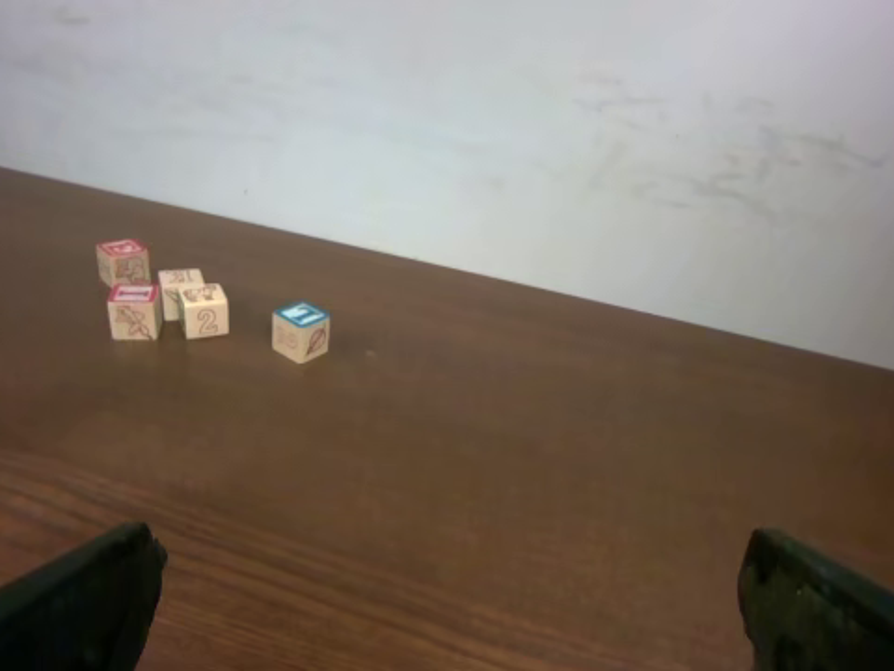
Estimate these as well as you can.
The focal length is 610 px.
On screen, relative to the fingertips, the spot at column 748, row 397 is higher.
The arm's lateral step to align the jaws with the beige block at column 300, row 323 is 10.7 centimeters to the left.
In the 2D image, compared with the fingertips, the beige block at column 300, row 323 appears higher.
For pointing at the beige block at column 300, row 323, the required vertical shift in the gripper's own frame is down.
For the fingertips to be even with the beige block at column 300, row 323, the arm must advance 32.5 centimeters.
